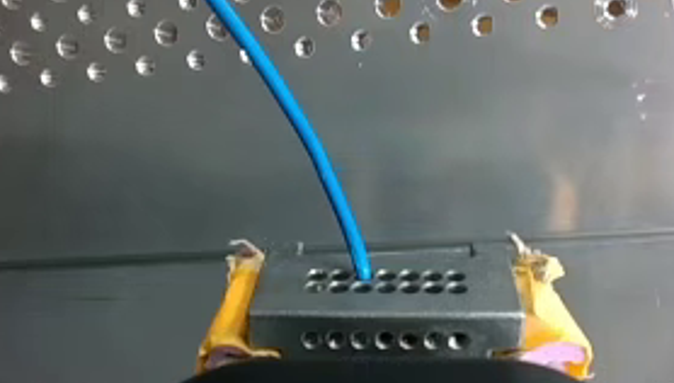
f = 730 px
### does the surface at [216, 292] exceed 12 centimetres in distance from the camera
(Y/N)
Y

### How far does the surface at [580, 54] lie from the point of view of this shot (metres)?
Roughly 0.228 metres.

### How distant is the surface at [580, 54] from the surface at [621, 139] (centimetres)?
~3.0 centimetres

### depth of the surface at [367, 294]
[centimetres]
It's about 11.7 centimetres away.

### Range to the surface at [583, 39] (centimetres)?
22.7 centimetres.

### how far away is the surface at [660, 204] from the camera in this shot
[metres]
Close to 0.225 metres.

